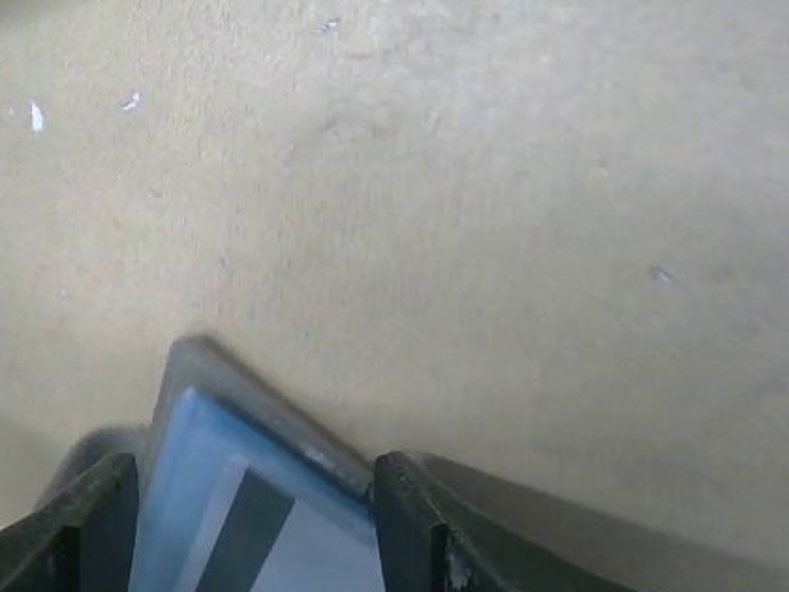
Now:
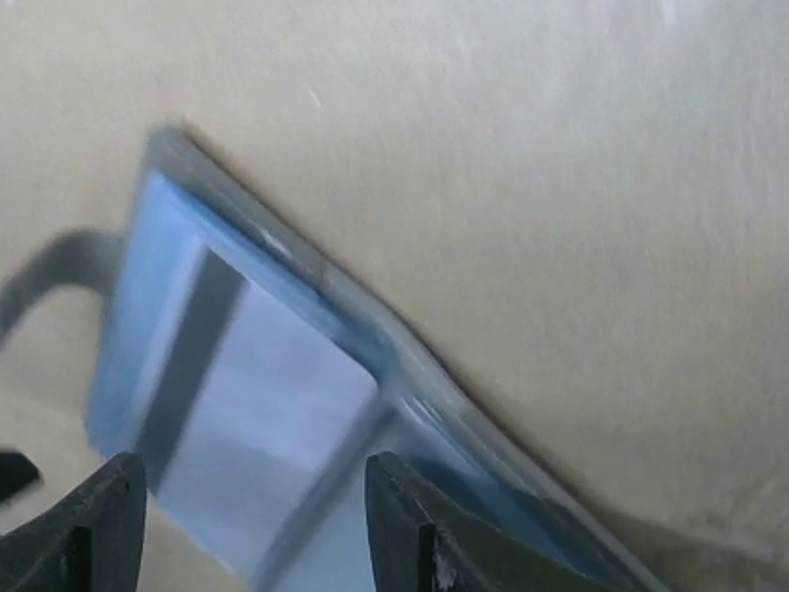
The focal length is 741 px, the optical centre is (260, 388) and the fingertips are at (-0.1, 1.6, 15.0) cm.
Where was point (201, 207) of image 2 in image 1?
[241, 426]
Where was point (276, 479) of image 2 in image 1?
out of view
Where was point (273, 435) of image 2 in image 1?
out of view
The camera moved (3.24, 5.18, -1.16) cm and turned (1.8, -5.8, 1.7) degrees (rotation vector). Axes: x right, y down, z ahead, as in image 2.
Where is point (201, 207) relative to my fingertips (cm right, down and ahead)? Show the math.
Match in image 1: (241, 426)
Lens distortion: small
Corrected for the turn = (241, 426) rotated by (-1.8, 5.8, -1.7) degrees = (318, 449)
Shift in y = 449 - 207 = 242 px
Pixels from centre = 449 - 388 = 61 px
Depth = (focal length * move down - pixels from centre * move ahead) / shift = (741 * 5.18 - 61 * (-1.16)) / 242 = (3838.38 - (-70.76)) / 242 = 3909.14 / 242 = 16.2 cm
Right of the camera = (x - centre x) * depth / focal length = (201 - 260) * 16.2 / 741 = -1.3 cm
Down from the camera = (y - centre y) * depth / focal length = (207 - 388) * 16.2 / 741 = -4.0 cm
From the fingertips = (right, down, depth) - fingertips = (-1.3, -4.0, 16.2) - (-0.1, 1.6, 15.0) = (-1.2, -5.6, 1.2) cm
Would closing now pinch that exact spot? no
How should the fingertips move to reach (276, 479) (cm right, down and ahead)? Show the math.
Match in image 1: out of view, so can't triangulate
Estimated depth ~ 18.2 cm
Right of the camera = (x - centre x) * depth / focal length = (276 - 260) * 18.2 / 741 = 0.4 cm
Down from the camera = (y - centre y) * depth / focal length = (479 - 388) * 18.2 / 741 = 2.2 cm
From the fingertips = (right, down, depth) - fingertips = (0.4, 2.2, 18.2) - (-0.1, 1.6, 15.0) = (0.5, 0.6, 3.2) cm
Would closing now pinch that exact spot? no
